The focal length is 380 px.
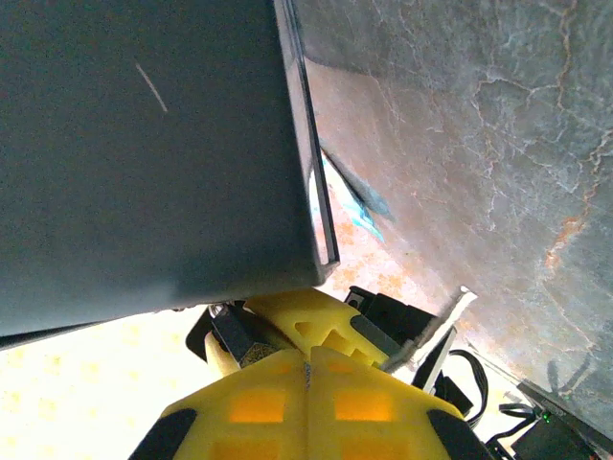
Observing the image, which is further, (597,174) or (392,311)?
(392,311)

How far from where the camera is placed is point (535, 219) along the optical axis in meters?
0.14

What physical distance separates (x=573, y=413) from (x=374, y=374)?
0.40 metres

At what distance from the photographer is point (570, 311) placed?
0.574ft

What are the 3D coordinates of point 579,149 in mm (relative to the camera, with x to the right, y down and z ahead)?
(67, -19, 92)

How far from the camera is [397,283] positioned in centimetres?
73.8

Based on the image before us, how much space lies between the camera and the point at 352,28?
143mm

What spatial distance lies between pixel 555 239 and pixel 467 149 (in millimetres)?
45

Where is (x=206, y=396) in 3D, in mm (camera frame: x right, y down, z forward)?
(-19, 31, 68)

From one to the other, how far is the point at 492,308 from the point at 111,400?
79.9 centimetres

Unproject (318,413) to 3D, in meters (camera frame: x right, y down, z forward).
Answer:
(0.001, 0.031, 0.063)

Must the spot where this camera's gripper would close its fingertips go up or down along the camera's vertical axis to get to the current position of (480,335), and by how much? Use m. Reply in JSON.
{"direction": "down", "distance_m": 0.107}

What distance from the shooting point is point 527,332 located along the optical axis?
0.882 feet

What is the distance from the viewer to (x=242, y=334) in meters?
0.12

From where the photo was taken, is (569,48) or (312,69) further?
(312,69)

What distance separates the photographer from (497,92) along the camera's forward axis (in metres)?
0.10

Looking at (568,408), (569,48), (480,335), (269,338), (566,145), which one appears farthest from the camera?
(480,335)

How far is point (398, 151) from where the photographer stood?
206mm

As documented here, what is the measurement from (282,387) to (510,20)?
0.297 ft

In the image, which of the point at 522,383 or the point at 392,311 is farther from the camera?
the point at 522,383

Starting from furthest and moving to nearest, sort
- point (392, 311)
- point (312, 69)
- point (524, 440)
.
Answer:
point (524, 440)
point (312, 69)
point (392, 311)

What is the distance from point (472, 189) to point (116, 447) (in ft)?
2.95

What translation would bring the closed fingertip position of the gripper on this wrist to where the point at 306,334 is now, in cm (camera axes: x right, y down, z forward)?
(-0.2, 0.0, 3.0)

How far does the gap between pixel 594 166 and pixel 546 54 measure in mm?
33

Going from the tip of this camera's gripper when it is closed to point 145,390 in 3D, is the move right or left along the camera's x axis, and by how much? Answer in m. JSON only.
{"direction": "left", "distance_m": 0.349}

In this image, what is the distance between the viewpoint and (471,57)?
0.327 feet

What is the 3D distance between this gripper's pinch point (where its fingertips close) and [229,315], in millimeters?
40
